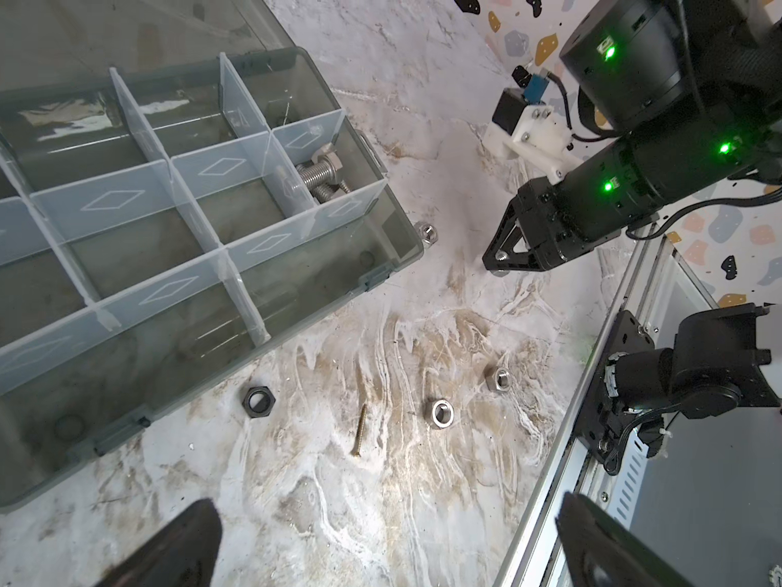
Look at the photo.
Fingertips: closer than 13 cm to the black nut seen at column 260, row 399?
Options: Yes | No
No
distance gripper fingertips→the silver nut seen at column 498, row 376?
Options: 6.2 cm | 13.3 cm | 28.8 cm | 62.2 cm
28.8 cm
